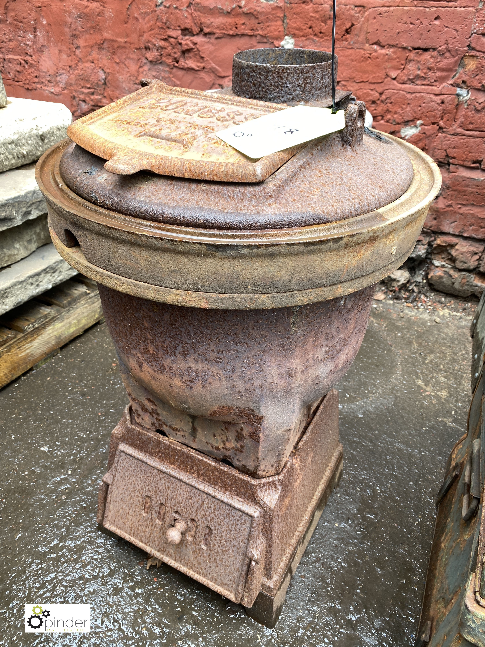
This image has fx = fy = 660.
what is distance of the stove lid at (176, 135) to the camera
~76.7 cm
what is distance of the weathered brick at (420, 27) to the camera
~147.4 cm
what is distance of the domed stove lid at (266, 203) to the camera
~71.3 cm
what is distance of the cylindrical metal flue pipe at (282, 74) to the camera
~84.4 cm
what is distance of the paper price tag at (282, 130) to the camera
~75.7 cm
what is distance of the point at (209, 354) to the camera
~81.1 cm
